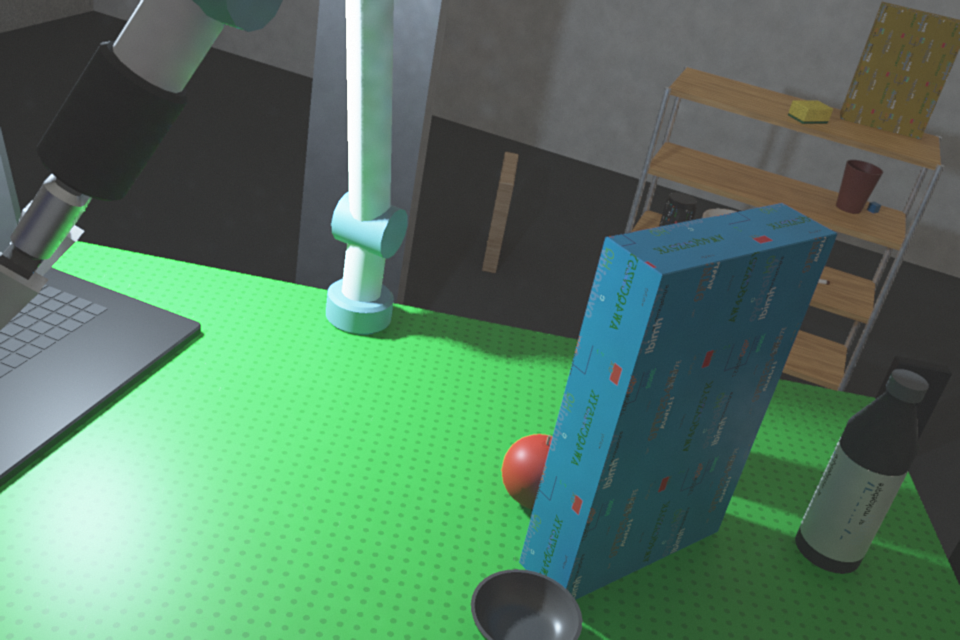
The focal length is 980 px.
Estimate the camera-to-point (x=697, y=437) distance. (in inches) 30.7
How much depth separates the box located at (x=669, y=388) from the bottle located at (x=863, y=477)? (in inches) 4.6
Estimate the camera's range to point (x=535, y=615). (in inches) 30.5
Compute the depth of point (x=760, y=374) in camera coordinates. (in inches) 31.1
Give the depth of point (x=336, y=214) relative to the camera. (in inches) 40.5
